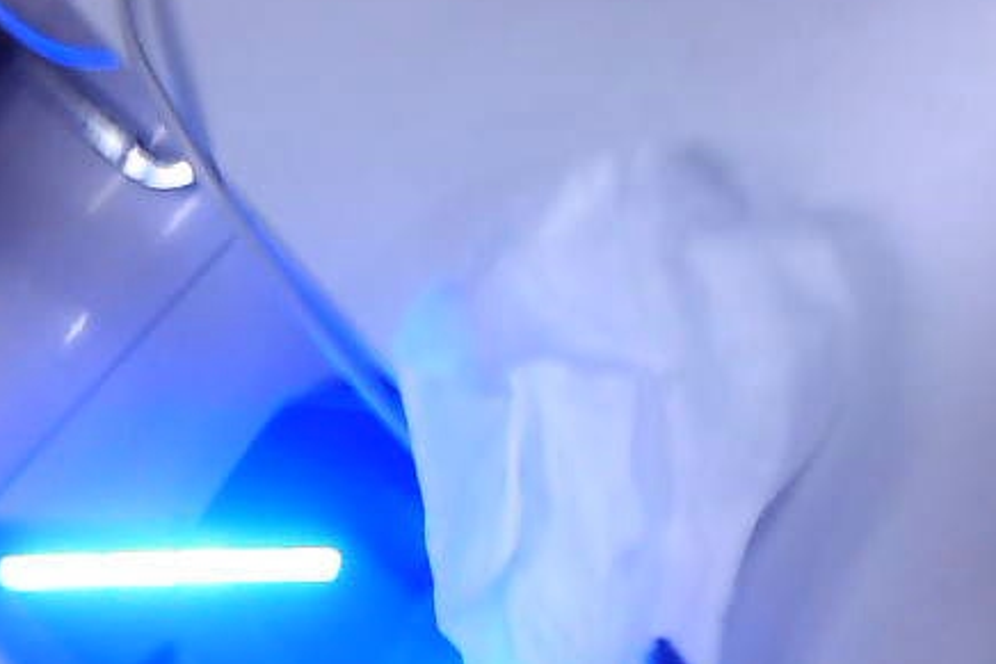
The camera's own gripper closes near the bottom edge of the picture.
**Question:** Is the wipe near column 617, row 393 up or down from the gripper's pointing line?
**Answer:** Down

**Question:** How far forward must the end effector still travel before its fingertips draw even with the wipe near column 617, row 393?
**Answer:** About 0.086 m

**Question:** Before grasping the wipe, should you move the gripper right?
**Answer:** Yes

